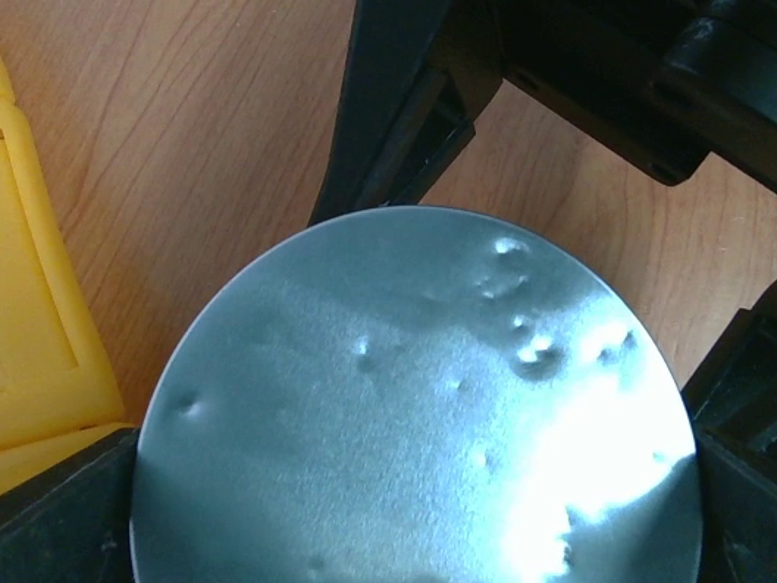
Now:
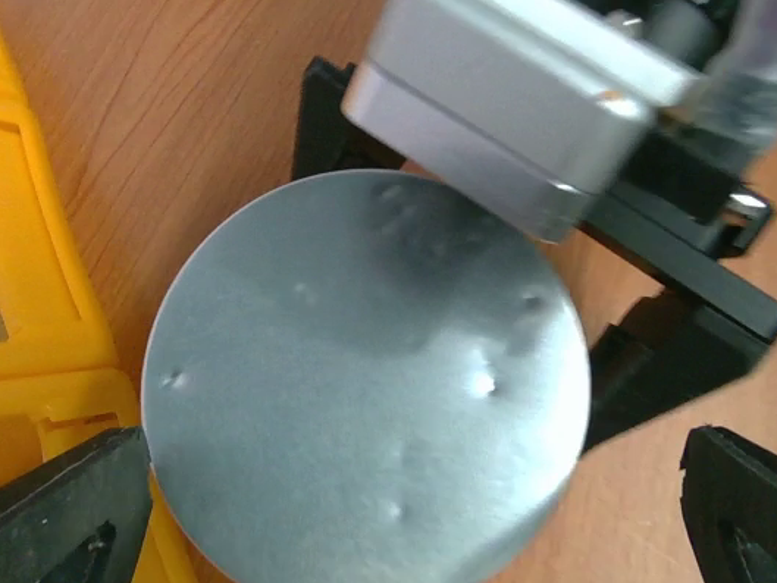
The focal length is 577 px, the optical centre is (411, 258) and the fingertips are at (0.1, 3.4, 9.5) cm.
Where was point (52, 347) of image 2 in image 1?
[43, 405]
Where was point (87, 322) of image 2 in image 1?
[86, 368]
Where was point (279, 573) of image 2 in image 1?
out of view
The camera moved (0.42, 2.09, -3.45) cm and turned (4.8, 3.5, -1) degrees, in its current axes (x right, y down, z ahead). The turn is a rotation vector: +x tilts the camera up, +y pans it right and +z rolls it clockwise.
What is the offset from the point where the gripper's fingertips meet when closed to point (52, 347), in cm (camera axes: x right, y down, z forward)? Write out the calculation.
Same point in image 1: (43, 405)
Lens distortion: small
Corrected for the turn = (43, 405) rotated by (-4.8, -3.5, 1) degrees = (-22, 458)
Shift in y = 458 − 347 = 111 px
Pixels from centre = 458 − 258 = 200 px
Depth = (focal length × move down − pixels from centre × move ahead) ÷ shift = (577 × 2.09 − 200 × (-3.45)) ÷ 111 = (1205.93 − (-690)) ÷ 111 = 1895.93 ÷ 111 = 17.1 cm
Right of the camera ≈ -10.8 cm
Down from the camera ≈ 2.7 cm
Offset = (right, down, depth) − fingertips = (-10.8, 2.7, 17.1) − (0.1, 3.4, 9.5) = (-10.9, -0.7, 7.6) cm
Between the fingers? no
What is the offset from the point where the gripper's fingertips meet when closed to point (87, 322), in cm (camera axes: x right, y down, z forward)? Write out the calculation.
Same point in image 1: (86, 368)
Lens distortion: small
Corrected for the turn = (86, 368) rotated by (-4.8, -3.5, 1) degrees = (28, 418)
Shift in y = 418 − 322 = 96 px
Pixels from centre = 418 − 258 = 160 px
Depth = (focal length × move down − pixels from centre × move ahead) ÷ shift = (577 × 2.09 − 160 × (-3.45)) ÷ 96 = (1205.93 − (-552)) ÷ 96 = 1757.93 ÷ 96 = 18.3 cm
Right of the camera = (x − centre x) × depth ÷ focal length = (87 − 411) × 18.3 ÷ 577 = -10.3 cm
Down from the camera = (y − centre y) × depth ÷ focal length = (322 − 258) × 18.3 ÷ 577 = 2.0 cm
Offset = (right, down, depth) − fingertips = (-10.3, 2.0, 18.3) − (0.1, 3.4, 9.5) = (-10.4, -1.4, 8.8) cm
Between the fingers? no
